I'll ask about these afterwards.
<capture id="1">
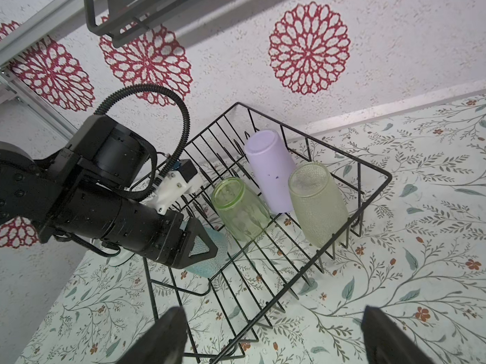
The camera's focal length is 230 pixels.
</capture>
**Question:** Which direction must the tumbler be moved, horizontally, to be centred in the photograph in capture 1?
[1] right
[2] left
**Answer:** 2

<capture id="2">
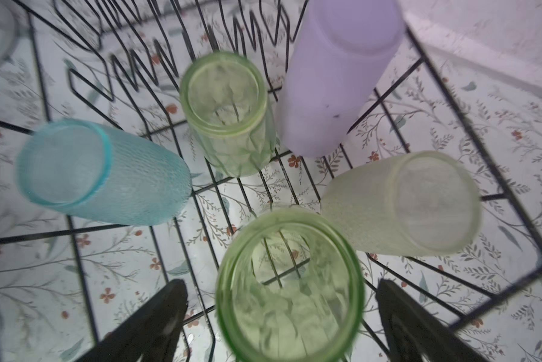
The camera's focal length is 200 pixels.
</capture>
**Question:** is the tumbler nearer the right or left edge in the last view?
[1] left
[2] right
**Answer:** 1

